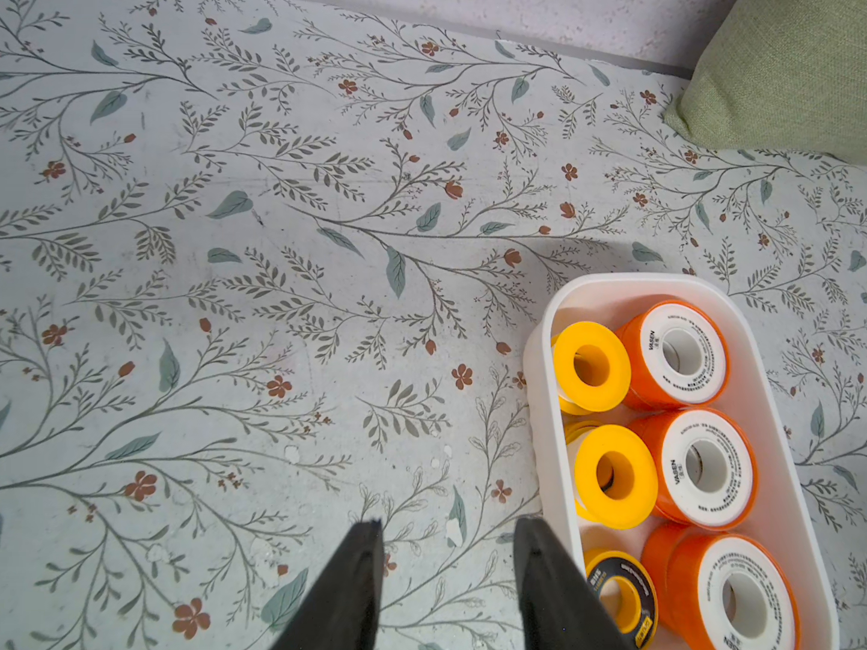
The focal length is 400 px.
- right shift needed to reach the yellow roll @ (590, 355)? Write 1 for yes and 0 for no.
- 1
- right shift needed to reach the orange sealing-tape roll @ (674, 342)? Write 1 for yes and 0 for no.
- 1
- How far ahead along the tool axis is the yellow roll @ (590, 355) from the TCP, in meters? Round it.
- Approx. 0.18 m.
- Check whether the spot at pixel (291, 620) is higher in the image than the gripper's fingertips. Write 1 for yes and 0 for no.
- 0.
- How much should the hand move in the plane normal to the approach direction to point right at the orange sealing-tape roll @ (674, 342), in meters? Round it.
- You'd move 0.16 m to the right and 0.06 m down.
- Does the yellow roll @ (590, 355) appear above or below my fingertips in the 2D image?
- The yellow roll @ (590, 355) appears above the fingertips in the 2D image.
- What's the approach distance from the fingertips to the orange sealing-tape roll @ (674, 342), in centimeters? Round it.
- 19 cm from the fingertips.
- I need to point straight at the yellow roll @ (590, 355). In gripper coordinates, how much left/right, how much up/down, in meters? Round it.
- Aligning the claw with the yellow roll @ (590, 355) in the tool frame takes 0.09 m to the right and 0.07 m down.
